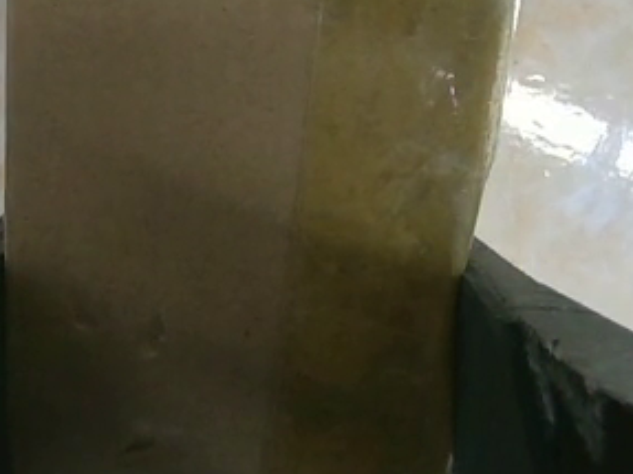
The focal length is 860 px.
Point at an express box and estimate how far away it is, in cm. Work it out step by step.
Position in the image: (206, 73)
Edge pixels: (5, 217), (464, 263)
Size in pixels = √((464 − 5)² + (263 − 217)²) = 461 px
Physical size ≈ 6.0 cm
Depth = focal length × physical size ÷ size in pixels = 860 × 6.0 ÷ 461 = 11.2 cm
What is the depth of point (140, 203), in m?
0.110
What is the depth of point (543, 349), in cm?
8.5
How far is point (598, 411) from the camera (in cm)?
7.0
